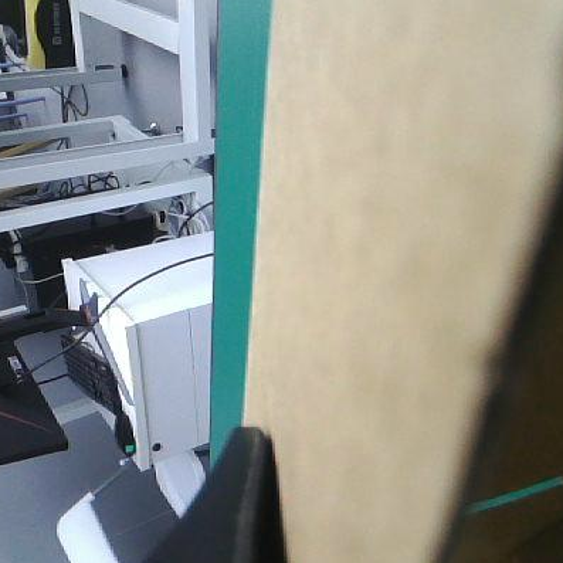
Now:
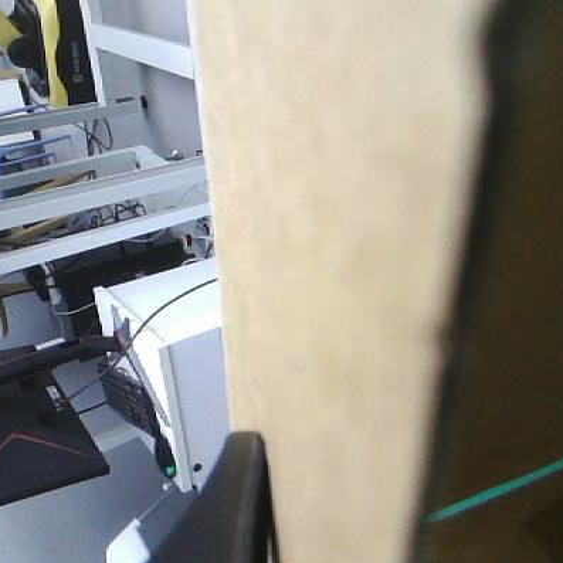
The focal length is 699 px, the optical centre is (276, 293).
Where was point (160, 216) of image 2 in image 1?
[136, 190]
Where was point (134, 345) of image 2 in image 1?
[101, 321]
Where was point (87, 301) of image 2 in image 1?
[53, 271]
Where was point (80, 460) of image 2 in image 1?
[39, 434]
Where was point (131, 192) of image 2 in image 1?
[108, 164]
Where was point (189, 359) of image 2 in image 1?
[157, 339]
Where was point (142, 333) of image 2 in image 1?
[110, 310]
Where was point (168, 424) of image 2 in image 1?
[130, 403]
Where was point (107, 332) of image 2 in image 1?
[73, 305]
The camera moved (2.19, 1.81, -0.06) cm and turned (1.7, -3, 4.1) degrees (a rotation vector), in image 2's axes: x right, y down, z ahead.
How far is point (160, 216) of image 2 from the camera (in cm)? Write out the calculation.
Same point in image 1: (136, 190)
Lens distortion: small
With the camera's turn undone = (136, 190) rotated by (-1.7, 3, -4.1) degrees = (168, 221)
Parallax in x = 168 - 160 = 8 px, too small to triangulate
Depth: about 197.5 cm
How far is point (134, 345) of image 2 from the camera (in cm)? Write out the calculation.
Same point in image 1: (101, 321)
Lens distortion: small
With the camera's turn undone = (101, 321) rotated by (-1.7, 3, -4.1) degrees = (142, 352)
Parallax in x = 142 - 134 = 8 px, too small to triangulate
Depth: about 163.3 cm
